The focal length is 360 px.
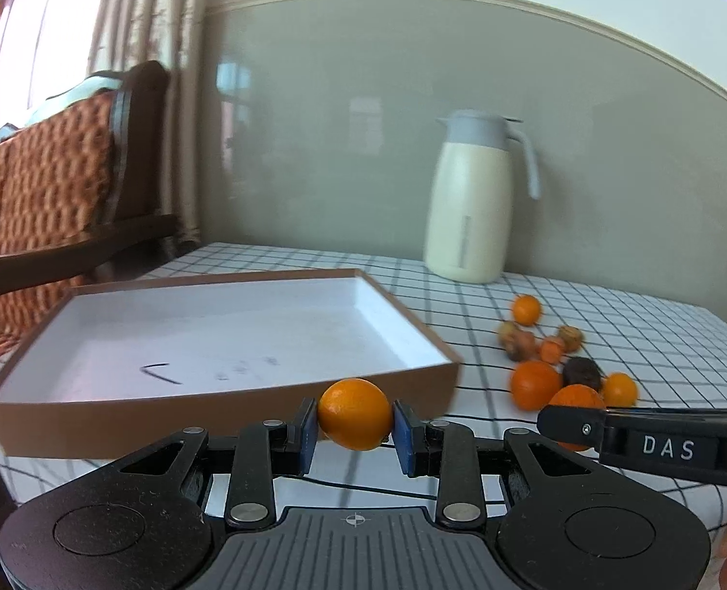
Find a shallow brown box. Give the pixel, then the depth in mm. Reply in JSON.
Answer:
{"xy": [220, 408], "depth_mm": 182}

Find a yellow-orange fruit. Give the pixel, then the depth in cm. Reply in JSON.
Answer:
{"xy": [355, 413], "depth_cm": 12.4}

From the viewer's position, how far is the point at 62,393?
0.209 metres

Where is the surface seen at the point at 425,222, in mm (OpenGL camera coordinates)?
(115, 137, -664)

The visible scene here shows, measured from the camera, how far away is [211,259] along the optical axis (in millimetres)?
582

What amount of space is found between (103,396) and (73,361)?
78mm

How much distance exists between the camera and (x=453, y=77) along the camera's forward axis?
57.1cm

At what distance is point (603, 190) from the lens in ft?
1.914

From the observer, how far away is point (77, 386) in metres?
0.221

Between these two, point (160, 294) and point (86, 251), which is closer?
point (160, 294)

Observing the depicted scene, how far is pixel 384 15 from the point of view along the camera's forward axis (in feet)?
1.793

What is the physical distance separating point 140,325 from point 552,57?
0.801 metres

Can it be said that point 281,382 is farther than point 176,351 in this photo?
No

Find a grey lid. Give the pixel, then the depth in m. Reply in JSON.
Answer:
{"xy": [476, 131], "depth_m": 0.483}

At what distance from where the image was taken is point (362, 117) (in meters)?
0.621

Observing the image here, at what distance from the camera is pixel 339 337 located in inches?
13.49

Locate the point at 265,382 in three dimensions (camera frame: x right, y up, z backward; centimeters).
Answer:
(-7.5, -6.6, -26.3)

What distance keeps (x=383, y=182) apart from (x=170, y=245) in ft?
1.503

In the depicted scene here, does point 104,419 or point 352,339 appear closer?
point 104,419

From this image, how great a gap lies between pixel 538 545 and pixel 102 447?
228 millimetres
